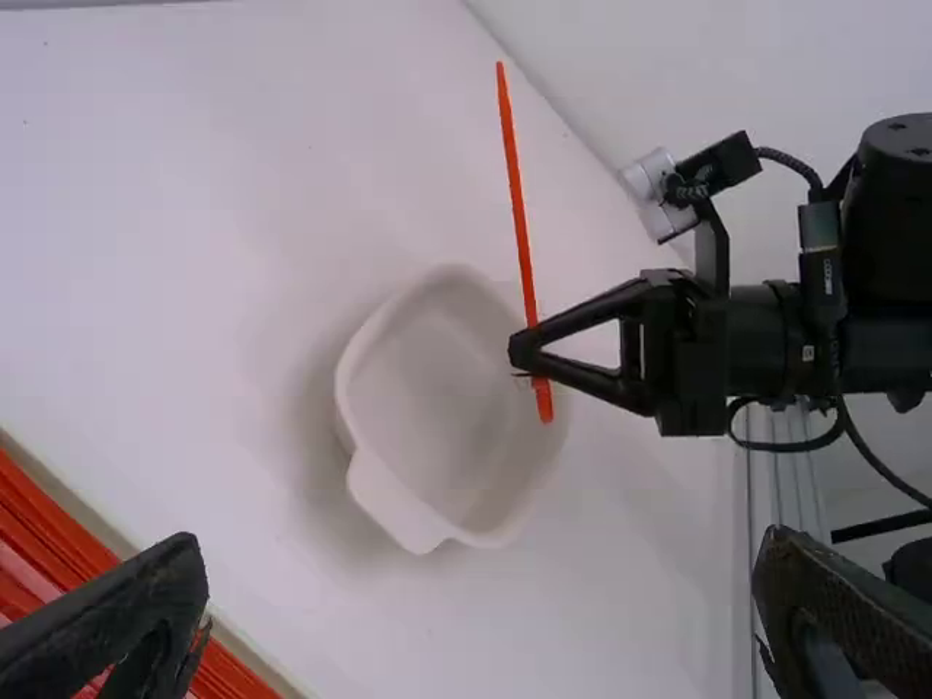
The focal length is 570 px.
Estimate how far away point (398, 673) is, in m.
0.277
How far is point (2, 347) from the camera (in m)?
0.235
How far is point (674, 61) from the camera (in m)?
0.772
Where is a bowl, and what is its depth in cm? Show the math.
Pixel: (424, 439)
Edges: (387, 302), (500, 545)
Span in pixels = √((500 − 387)² + (545 − 302)²) = 268 px
Physical span ≈ 15.5 cm
Distance from the camera = focal length × physical span ÷ span in pixels = 570 × 15.5 ÷ 268 = 33.0 cm
